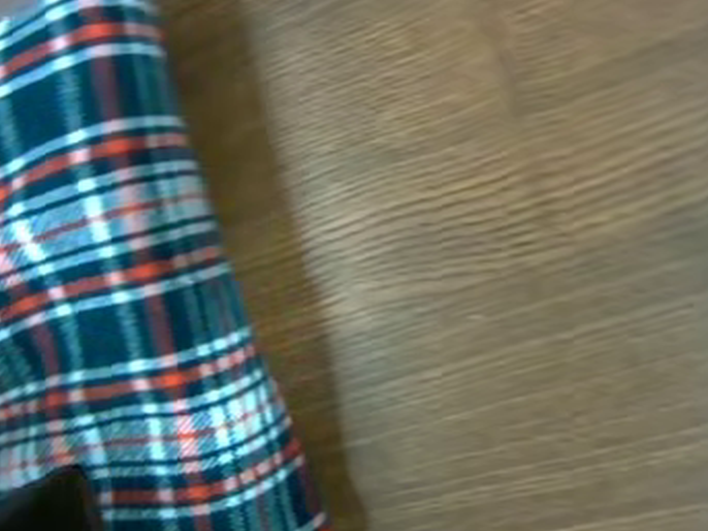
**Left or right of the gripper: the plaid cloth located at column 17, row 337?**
Left.

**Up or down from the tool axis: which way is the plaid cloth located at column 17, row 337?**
Down.

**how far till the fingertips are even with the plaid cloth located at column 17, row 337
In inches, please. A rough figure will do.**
5 inches.

